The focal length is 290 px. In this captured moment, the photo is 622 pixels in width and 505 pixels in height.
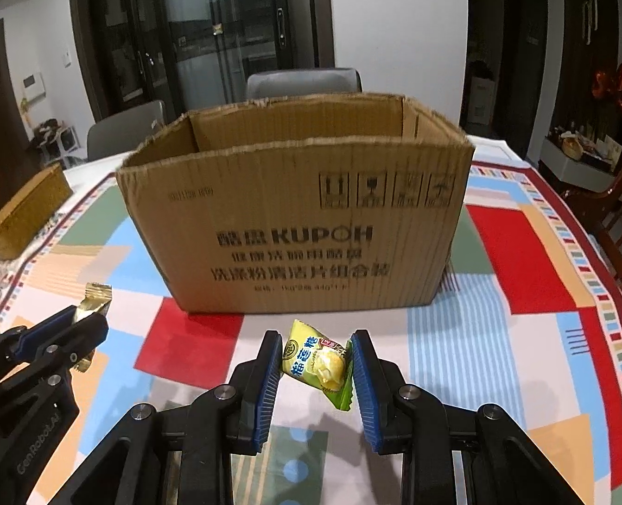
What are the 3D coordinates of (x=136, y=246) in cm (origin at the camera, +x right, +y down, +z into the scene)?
(-24.1, -0.9, 34.4)

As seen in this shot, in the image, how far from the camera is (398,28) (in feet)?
2.95

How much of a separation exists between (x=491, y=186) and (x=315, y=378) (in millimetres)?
437

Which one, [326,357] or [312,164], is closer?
[326,357]

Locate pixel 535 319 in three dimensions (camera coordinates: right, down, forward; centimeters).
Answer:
(22.1, 6.4, 21.2)

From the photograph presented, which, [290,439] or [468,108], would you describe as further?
[468,108]

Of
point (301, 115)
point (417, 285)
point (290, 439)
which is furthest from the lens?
point (301, 115)

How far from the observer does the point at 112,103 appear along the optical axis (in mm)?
1428

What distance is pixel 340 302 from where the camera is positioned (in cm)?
23.2

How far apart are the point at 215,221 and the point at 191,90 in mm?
1608

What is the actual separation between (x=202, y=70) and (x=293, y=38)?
53.1 centimetres

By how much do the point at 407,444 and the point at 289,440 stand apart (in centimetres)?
14.3

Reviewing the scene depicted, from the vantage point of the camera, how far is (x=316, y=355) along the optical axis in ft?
0.35

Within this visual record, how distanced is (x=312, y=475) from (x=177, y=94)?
1778mm

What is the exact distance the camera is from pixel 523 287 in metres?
0.24

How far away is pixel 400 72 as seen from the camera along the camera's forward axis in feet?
3.43

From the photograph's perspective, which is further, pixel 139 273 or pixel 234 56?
pixel 234 56

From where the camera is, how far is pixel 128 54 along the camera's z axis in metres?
1.37

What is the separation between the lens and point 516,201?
1.174 feet

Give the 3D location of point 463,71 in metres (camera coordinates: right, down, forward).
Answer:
(0.678, -0.824, 0.963)

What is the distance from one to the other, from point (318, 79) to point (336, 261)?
764 mm

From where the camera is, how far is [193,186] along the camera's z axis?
0.16 m

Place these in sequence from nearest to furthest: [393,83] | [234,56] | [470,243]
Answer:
[470,243] < [393,83] < [234,56]
